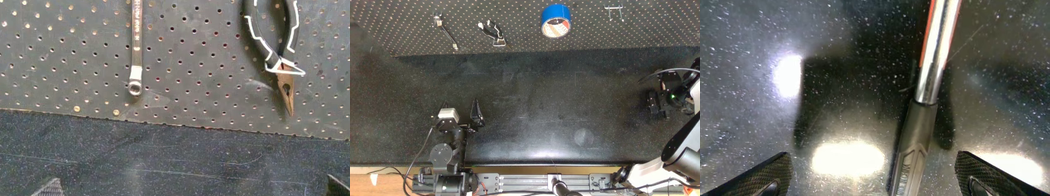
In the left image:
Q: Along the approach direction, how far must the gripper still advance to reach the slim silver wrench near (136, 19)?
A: 23 centimeters
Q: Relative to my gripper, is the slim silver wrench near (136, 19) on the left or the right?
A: Left
